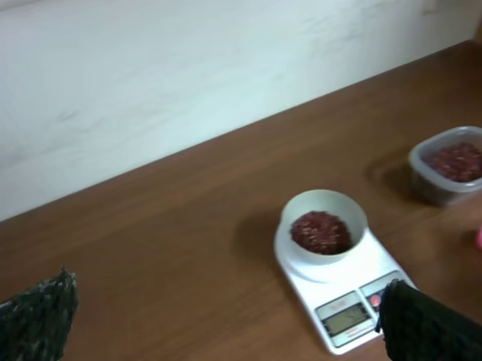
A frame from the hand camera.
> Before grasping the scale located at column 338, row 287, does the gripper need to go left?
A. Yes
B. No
B
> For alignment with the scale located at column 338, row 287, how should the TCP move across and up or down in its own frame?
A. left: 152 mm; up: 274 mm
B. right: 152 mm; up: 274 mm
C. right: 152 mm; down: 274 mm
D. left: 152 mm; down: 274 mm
C
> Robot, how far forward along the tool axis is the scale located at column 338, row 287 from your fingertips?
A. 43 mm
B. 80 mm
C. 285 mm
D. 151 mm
C
